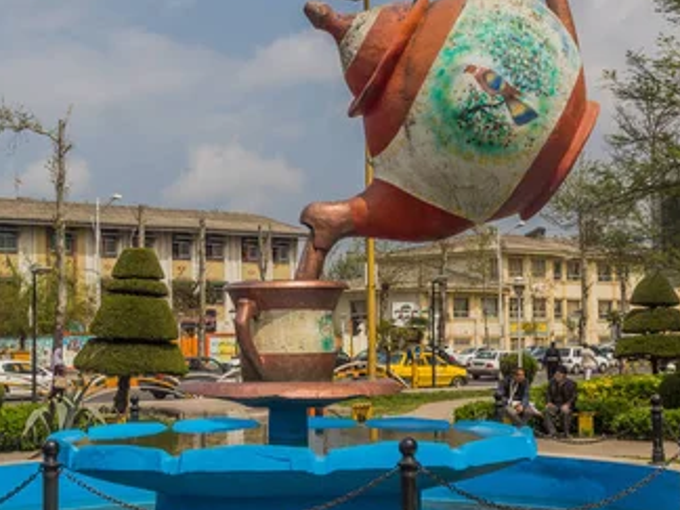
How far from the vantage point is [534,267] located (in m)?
79.6

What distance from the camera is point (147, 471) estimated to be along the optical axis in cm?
981

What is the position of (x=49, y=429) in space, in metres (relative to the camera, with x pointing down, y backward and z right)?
(2.75, -18.12, -4.59)

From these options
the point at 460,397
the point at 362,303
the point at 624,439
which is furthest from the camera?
the point at 362,303

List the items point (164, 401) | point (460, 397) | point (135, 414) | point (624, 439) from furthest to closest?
point (460, 397) → point (164, 401) → point (624, 439) → point (135, 414)

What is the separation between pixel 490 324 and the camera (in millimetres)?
77970

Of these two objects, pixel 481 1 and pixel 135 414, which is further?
pixel 135 414

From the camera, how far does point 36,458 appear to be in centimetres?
1575

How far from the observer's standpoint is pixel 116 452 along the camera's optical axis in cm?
996

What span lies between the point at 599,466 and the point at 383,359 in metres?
38.0

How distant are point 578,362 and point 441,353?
405 inches

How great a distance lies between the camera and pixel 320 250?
11.5 m

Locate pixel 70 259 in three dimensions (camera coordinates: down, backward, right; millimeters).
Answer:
(222, -61643, -14459)

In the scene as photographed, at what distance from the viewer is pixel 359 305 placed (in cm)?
7573

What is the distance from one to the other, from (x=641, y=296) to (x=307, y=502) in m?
28.7

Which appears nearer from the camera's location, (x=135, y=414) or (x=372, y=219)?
(x=372, y=219)

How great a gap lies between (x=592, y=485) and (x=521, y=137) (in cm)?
516

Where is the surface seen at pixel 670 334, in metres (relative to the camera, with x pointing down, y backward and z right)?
(2.52, -37.26, 10.39)

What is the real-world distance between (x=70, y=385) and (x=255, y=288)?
16485 millimetres

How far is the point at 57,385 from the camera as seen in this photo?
24613 millimetres

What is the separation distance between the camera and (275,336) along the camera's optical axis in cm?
1104

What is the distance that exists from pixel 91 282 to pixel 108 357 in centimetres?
3688
